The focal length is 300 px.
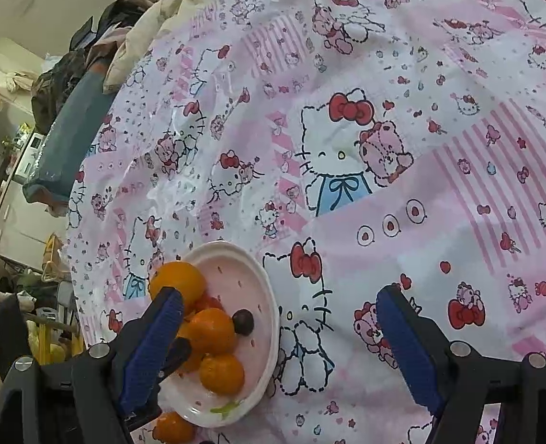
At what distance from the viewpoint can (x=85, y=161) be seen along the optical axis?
52.0 cm

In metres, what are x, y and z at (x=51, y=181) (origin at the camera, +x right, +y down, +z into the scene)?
(-0.459, -0.079, 0.480)

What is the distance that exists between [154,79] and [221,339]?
587 mm

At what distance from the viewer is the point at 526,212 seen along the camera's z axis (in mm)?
143

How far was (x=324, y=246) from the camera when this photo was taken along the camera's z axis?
243mm

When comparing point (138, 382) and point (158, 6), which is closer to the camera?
point (138, 382)

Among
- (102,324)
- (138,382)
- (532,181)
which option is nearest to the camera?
(138,382)

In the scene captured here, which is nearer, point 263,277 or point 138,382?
point 138,382

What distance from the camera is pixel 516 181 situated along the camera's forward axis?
151 millimetres

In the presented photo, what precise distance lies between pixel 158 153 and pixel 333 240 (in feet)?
1.112

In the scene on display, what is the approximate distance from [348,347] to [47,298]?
2445 mm

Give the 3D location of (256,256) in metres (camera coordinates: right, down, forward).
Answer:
(-0.016, 0.034, 0.297)

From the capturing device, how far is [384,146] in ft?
0.762

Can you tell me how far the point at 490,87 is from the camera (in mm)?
162

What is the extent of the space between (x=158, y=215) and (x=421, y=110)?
376mm

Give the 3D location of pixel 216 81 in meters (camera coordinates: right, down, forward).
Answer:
(-0.091, -0.222, 0.424)

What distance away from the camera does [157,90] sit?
1.848ft

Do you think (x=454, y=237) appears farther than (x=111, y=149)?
No

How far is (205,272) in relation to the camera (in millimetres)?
334

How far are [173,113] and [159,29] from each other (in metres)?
0.463

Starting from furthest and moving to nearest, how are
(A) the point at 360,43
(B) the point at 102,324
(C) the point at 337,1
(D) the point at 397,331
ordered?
(B) the point at 102,324, (C) the point at 337,1, (A) the point at 360,43, (D) the point at 397,331

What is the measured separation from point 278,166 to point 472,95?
21.1 centimetres

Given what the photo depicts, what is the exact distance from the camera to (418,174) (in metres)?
0.202
